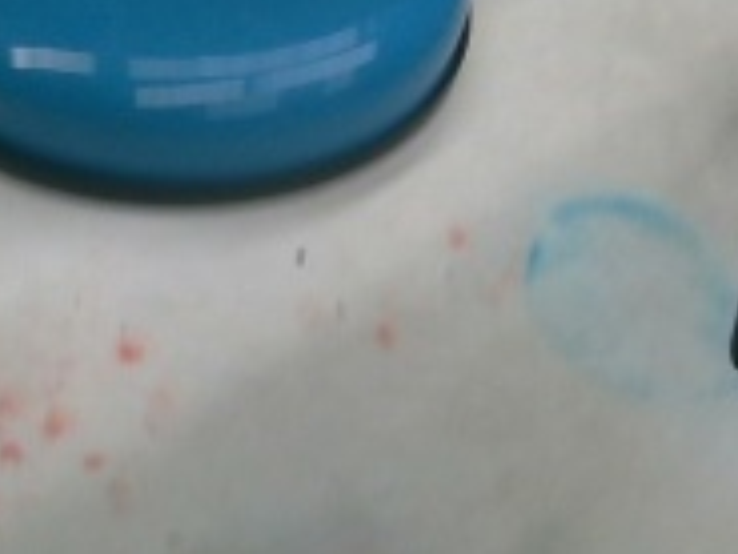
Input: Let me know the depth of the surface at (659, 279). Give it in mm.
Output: 182 mm
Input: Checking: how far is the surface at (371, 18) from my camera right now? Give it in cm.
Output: 18.2 cm
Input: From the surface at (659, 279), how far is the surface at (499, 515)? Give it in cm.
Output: 6.5 cm
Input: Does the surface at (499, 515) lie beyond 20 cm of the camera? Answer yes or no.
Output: no
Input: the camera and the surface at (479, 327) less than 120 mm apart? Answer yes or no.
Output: no
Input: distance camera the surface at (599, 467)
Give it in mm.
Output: 153 mm
